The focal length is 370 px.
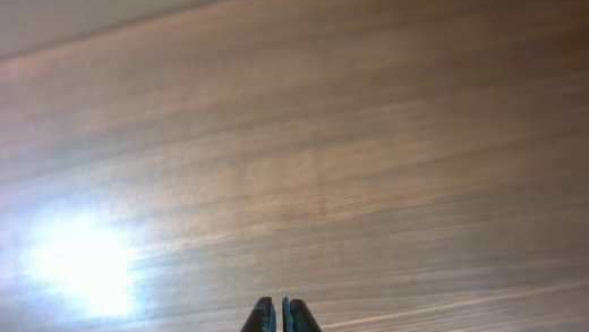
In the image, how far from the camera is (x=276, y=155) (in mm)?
499

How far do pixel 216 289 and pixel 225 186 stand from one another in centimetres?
13.4

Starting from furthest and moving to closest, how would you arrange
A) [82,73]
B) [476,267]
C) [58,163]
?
[82,73] > [58,163] > [476,267]

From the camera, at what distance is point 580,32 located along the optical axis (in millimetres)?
500

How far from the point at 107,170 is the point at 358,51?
0.40 metres

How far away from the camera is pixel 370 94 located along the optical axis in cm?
51.0

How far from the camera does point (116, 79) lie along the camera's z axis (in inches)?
22.68

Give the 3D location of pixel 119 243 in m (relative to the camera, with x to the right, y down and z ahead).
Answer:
(-0.237, 0.104, 0.487)

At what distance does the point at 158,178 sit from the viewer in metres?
0.51

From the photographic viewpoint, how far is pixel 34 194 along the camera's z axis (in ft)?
1.74

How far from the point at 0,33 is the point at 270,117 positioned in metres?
0.46

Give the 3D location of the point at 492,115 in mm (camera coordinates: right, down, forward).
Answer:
(254, -65, 478)

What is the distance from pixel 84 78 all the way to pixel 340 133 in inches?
16.55

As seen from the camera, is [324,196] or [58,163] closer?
[324,196]

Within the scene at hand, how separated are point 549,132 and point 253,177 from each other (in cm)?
37.9

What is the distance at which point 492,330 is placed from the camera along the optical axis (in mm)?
397

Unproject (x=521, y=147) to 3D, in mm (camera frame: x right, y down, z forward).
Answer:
(281, -22, 459)

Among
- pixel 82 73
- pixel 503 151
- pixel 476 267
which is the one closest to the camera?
pixel 476 267

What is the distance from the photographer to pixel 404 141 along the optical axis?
48.2 centimetres

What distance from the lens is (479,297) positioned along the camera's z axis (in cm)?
41.0

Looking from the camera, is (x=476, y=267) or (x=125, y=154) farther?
(x=125, y=154)

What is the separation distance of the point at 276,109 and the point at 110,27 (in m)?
0.33

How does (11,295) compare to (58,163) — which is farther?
(58,163)
